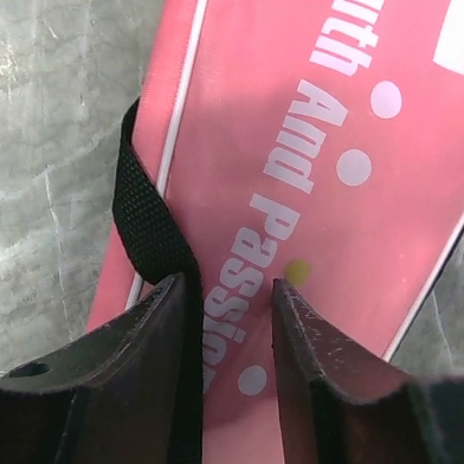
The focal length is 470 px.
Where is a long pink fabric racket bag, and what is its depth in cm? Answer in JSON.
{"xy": [339, 96], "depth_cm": 14.4}
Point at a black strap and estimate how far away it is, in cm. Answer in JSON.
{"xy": [158, 247], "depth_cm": 14.1}
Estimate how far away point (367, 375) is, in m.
0.075
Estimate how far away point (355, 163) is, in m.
0.148
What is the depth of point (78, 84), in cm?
14.7
